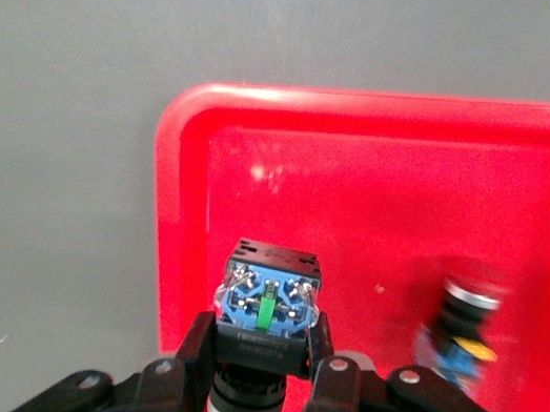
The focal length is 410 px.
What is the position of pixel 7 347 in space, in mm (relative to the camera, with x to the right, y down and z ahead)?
(-197, 104, 307)

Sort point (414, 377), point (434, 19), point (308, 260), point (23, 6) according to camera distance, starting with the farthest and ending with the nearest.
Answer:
point (23, 6), point (434, 19), point (308, 260), point (414, 377)

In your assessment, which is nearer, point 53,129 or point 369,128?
point 369,128

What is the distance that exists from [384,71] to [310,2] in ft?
0.191

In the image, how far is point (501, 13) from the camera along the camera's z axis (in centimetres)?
22.1

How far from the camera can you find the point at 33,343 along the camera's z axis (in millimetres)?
304

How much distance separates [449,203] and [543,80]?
3.45 inches

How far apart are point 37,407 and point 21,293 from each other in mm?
229

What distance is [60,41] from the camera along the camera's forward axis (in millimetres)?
249

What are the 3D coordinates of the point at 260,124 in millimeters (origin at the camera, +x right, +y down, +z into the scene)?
(-9, -49, 244)

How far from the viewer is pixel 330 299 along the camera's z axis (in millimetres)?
272

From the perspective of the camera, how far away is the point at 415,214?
252 millimetres

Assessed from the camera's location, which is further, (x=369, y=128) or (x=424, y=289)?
(x=424, y=289)

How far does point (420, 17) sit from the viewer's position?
22.6 centimetres

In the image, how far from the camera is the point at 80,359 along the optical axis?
11.96 inches

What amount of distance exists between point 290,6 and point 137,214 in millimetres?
162

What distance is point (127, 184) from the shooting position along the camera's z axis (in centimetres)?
26.7

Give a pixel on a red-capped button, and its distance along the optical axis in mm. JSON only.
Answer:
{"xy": [266, 310], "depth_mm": 141}
